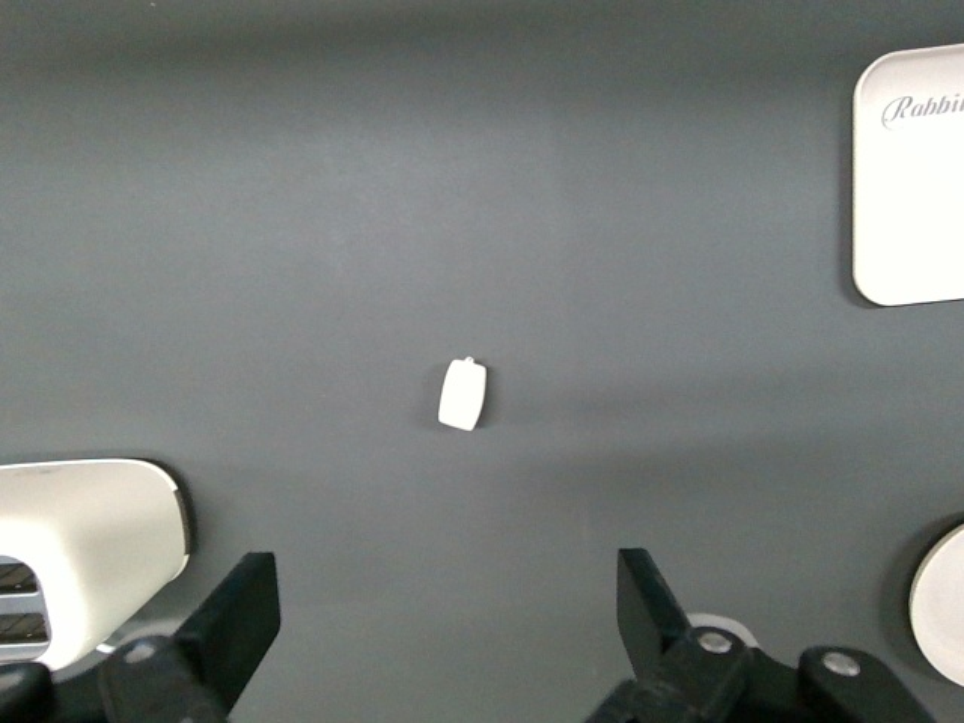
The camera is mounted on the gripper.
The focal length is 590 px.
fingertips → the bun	15.6 in
